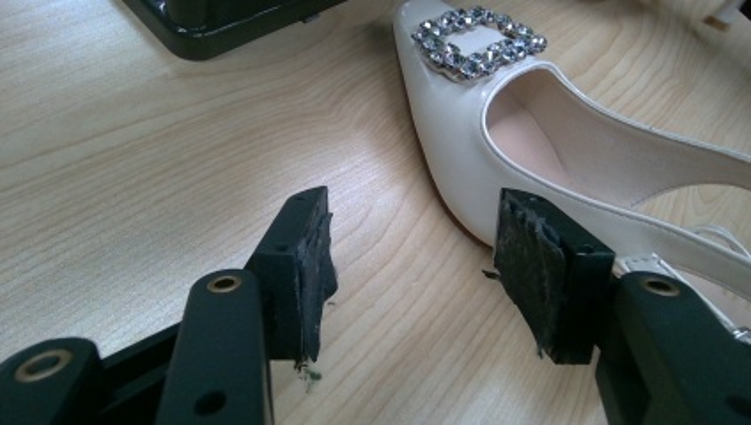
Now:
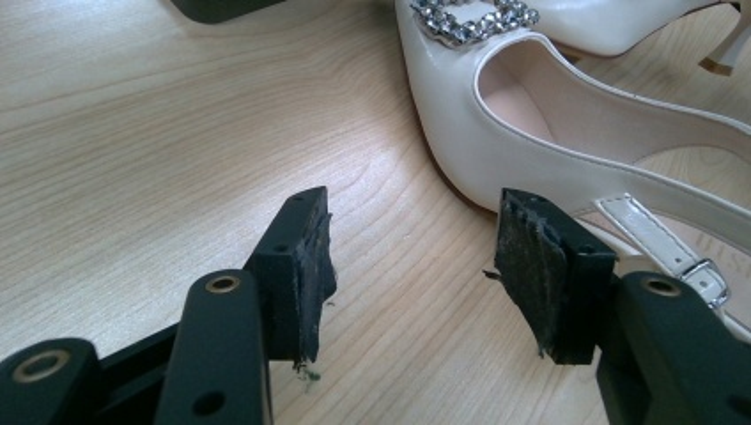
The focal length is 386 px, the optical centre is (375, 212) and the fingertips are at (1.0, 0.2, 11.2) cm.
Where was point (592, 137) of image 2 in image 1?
[604, 167]
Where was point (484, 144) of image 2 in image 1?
[491, 182]
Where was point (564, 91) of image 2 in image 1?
[575, 119]
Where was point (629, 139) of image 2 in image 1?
[644, 170]
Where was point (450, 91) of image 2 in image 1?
[456, 128]
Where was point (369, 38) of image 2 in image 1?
[367, 65]
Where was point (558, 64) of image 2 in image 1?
[570, 93]
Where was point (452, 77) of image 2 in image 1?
[458, 113]
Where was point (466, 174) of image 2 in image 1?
[472, 212]
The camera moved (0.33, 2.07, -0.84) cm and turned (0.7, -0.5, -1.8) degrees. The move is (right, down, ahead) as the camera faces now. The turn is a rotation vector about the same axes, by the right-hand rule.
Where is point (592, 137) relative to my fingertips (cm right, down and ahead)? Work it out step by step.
Same point in image 1: (604, 167)
Lens distortion: small
Without the rotation = (604, 167) rotated by (-0.7, 0.5, 1.8) degrees = (610, 179)
Shift in y = 179 − 137 = 42 px
Pixels from centre = 179 − 212 = -33 px
Depth = (focal length × move down − pixels from centre × move ahead) ÷ shift = (386 × 2.07 − (-33) × (-0.84)) ÷ 42 = (799.02 − 27.72) ÷ 42 = 771.3 ÷ 42 = 18.4 cm
Right of the camera = (x − centre x) × depth ÷ focal length = (592 − 375) × 18.4 ÷ 386 = 10.3 cm
Down from the camera = (y − centre y) × depth ÷ focal length = (137 − 212) × 18.4 ÷ 386 = -3.6 cm
Offset = (right, down, depth) − fingertips = (10.3, -3.6, 18.4) − (1.0, 0.2, 11.2) = (9.3, -3.8, 7.2) cm
Between the fingers? no
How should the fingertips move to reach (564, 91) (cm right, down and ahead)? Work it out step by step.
Same point in image 1: (575, 119)
Lens distortion: small
Without the rotation = (575, 119) rotated by (-0.7, 0.5, 1.8) degrees = (581, 130)
Shift in y = 130 − 91 = 39 px
Pixels from centre = 130 − 212 = -82 px
Depth = (focal length × move down − pixels from centre × move ahead) ÷ shift = (386 × 2.07 − (-82) × (-0.84)) ÷ 39 = (799.02 − 68.88) ÷ 39 = 730.14 ÷ 39 = 18.7 cm
Right of the camera = (x − centre x) × depth ÷ focal length = (564 − 375) × 18.7 ÷ 386 = 9.2 cm
Down from the camera = (y − centre y) × depth ÷ focal length = (91 − 212) × 18.7 ÷ 386 = -5.9 cm
Offset = (right, down, depth) − fingertips = (9.2, -5.9, 18.7) − (1.0, 0.2, 11.2) = (8.2, -6.1, 7.5) cm
Between the fingers? no
